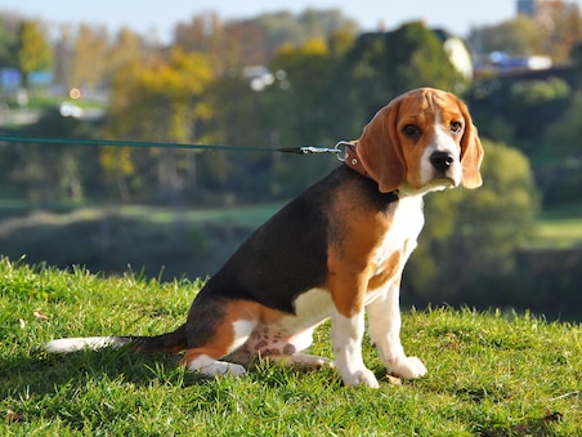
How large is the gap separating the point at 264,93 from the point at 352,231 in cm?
6196

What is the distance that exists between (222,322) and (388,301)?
88 centimetres

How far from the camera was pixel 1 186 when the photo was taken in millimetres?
70934

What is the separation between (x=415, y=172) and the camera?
506 cm

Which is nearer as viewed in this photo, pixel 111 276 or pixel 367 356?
pixel 367 356

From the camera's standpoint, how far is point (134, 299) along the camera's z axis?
23.4ft

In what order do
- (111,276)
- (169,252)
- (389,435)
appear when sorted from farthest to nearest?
1. (169,252)
2. (111,276)
3. (389,435)

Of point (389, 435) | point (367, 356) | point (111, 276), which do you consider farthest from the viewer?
point (111, 276)

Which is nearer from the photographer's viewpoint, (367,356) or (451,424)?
(451,424)

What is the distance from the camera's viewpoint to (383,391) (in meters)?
5.40

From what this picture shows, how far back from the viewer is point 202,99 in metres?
69.7

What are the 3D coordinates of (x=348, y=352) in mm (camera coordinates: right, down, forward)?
(283, 661, 5437)

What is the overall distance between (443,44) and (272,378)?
5570 cm

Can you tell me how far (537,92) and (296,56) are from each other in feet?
48.7

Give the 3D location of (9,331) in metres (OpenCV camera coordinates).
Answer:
(-1.54, 0.62, 6.01)

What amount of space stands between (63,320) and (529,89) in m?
63.6

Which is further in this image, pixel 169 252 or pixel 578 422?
pixel 169 252

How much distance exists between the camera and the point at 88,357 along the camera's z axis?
5545 millimetres

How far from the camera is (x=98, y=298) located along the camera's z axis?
7076 mm

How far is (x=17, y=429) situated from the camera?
184 inches

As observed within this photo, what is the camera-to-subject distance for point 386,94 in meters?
58.4

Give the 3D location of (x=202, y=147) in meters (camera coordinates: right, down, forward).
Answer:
(-0.55, -0.44, 6.81)

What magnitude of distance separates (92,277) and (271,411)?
2.92 m
